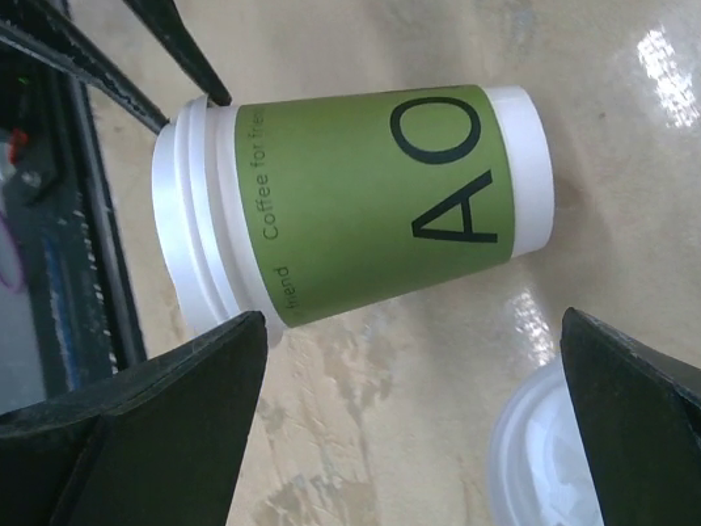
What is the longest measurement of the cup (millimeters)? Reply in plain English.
121 mm or so.
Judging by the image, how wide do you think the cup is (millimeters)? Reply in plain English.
Around 69 mm, I'd say.
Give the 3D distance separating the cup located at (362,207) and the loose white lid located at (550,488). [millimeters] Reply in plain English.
That's roughly 139 mm.
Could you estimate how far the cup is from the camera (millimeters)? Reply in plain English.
Looks like 151 mm.
